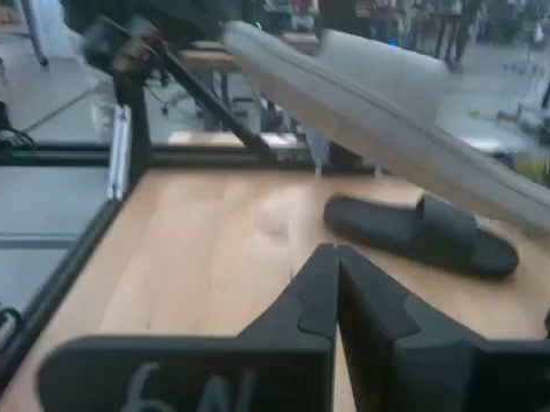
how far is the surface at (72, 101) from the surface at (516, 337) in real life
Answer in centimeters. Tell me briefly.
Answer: The distance of the surface at (516, 337) from the surface at (72, 101) is about 399.1 centimeters.
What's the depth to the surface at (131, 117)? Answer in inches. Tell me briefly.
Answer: The depth of the surface at (131, 117) is 23.5 inches.
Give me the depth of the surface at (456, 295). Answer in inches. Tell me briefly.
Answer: The estimated depth of the surface at (456, 295) from the camera is 15.5 inches.
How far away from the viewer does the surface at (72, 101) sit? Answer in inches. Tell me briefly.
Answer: In this image, the depth of the surface at (72, 101) is roughly 139.6 inches.
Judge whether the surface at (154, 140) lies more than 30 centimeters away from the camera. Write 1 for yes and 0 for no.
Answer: 1
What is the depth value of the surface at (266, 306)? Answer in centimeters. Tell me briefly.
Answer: The depth of the surface at (266, 306) is 37.7 centimeters.
